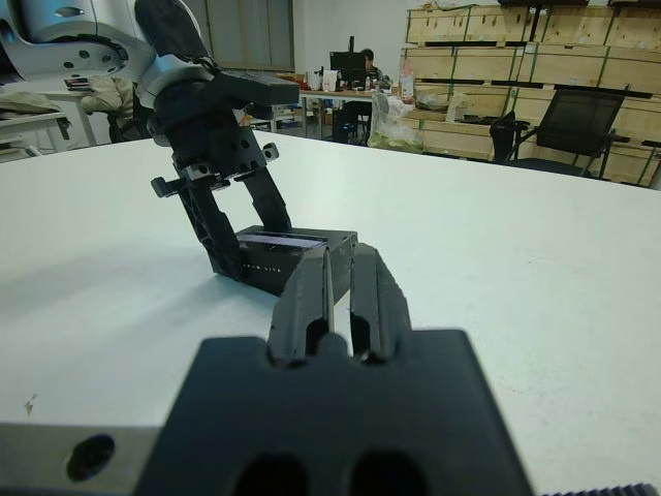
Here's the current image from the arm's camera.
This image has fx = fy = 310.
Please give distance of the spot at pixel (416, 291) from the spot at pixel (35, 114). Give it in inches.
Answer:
68 in
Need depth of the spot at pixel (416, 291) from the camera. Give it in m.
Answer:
0.24 m
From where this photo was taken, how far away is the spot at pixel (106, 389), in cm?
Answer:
16 cm
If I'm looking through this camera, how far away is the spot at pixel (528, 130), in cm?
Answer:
220 cm
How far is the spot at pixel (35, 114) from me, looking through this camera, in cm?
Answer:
120 cm
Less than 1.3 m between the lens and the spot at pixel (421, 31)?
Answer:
no
